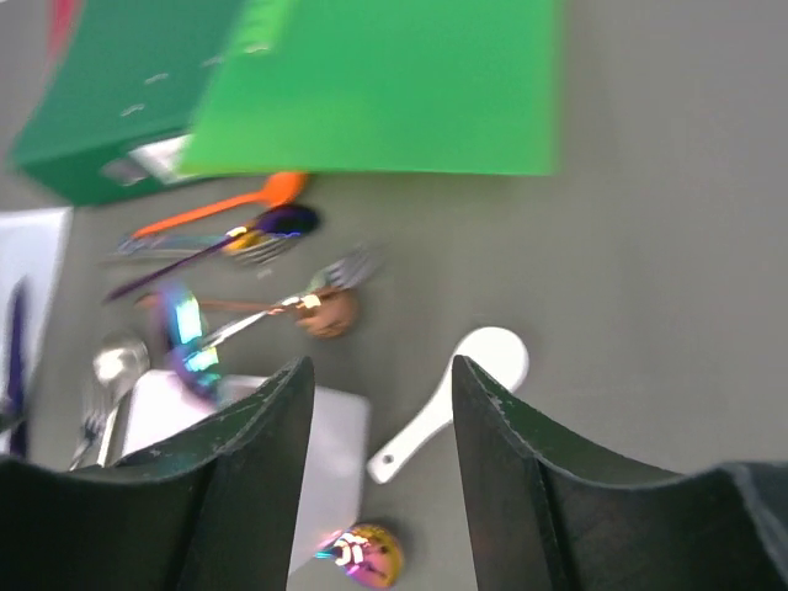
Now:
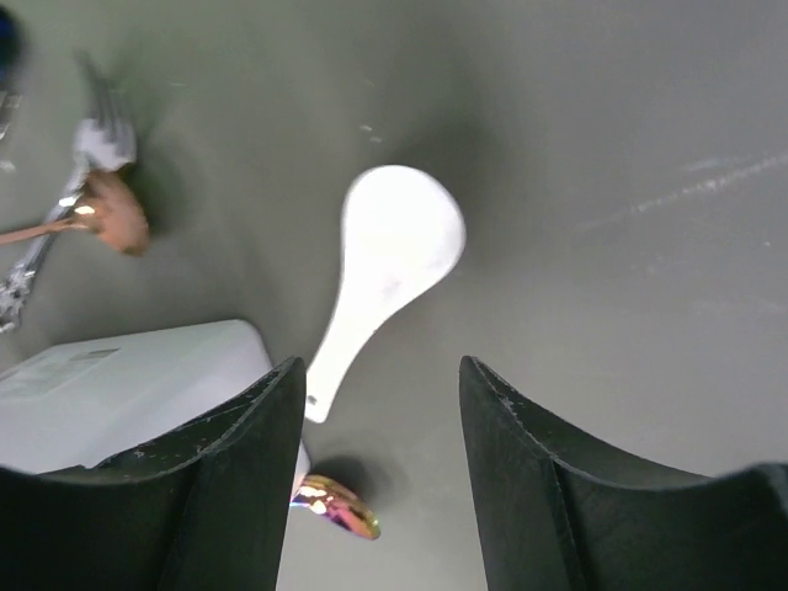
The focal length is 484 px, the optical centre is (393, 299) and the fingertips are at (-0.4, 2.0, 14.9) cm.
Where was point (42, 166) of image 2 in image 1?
[287, 279]
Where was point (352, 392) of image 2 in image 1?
[416, 465]
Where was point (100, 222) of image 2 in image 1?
[311, 312]
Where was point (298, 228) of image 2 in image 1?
[425, 352]
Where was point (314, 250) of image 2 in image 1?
[429, 367]
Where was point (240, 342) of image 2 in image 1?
[354, 411]
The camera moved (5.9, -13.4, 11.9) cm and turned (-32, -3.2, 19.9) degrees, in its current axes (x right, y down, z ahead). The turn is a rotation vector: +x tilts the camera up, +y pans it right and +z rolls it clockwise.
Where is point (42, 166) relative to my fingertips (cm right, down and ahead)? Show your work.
Match in image 1: (287, 279)
Lens distortion: small
Without the rotation = (287, 279) rotated by (32, 3.2, -19.9) degrees = (246, 21)
Shift in x = 246 - 42 = 204 px
Pixels from centre = 246 - 393 = -147 px
Depth = (focal length × move right - pixels from centre × move ahead) / shift = (484 × 5.9 - (-147) × 11.9) / 204 = (2855.6 - (-1749.3)) / 204 = 4604.9 / 204 = 22.6 cm
Right of the camera ≈ -16.7 cm
Down from the camera ≈ -6.3 cm
From the fingertips = (right, down, depth) - fingertips = (-16.7, -6.3, 22.6) - (-0.4, 2.0, 14.9) = (-16.3, -8.3, 7.7) cm
Between the fingers? no
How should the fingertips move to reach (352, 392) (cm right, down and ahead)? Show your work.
Match in image 1: (416, 465)
Lens distortion: small
Without the rotation = (416, 465) rotated by (32, 3.2, -19.9) degrees = (450, 170)
Shift in y = 170 - 392 = -222 px
Pixels from centre = 170 - 299 = -129 px
Depth = (focal length × move down - pixels from centre × move ahead) / shift = (484 × (-13.4) - (-129) × 11.9) / (-222) = (-6485.6 - (-1535.1)) / (-222) = -4950.5 / (-222) = 22.3 cm
Right of the camera = (x - centre x) × depth / focal length = (352 - 393) × 22.3 / 484 = -1.9 cm
Down from the camera = (y - centre y) × depth / focal length = (392 - 299) × 22.3 / 484 = 4.3 cm
From the fingertips = (right, down, depth) - fingertips = (-1.9, 4.3, 22.3) - (-0.4, 2.0, 14.9) = (-1.5, 2.3, 7.4) cm
Between the fingers? no
